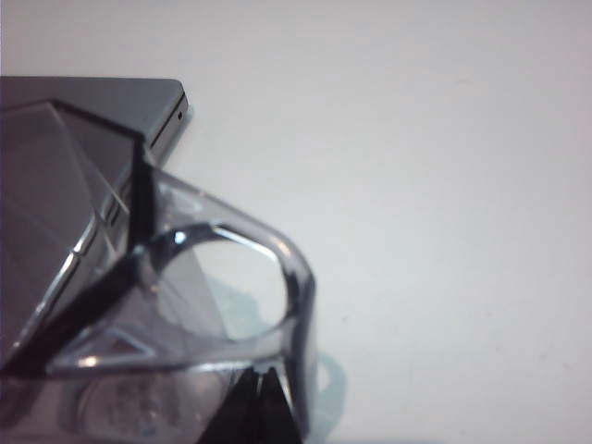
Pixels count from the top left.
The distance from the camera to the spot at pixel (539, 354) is 15.1 cm.
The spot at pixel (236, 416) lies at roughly 8.0 cm from the camera.
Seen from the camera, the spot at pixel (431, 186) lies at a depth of 20.8 cm.
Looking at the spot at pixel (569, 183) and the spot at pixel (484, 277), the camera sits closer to the spot at pixel (484, 277).
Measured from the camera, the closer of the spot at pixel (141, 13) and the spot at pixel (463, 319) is the spot at pixel (463, 319).
